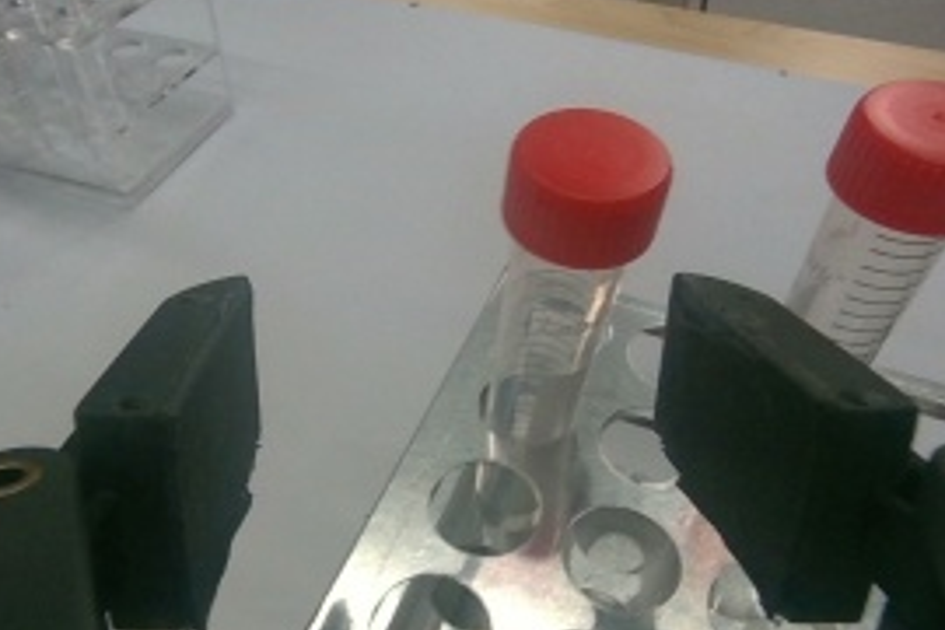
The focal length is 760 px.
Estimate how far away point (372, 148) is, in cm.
33.7
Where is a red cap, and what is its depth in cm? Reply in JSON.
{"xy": [589, 176], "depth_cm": 9.4}
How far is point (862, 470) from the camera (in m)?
0.072
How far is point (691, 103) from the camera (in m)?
0.357
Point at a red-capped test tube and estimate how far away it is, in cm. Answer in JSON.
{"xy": [929, 155], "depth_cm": 9.5}
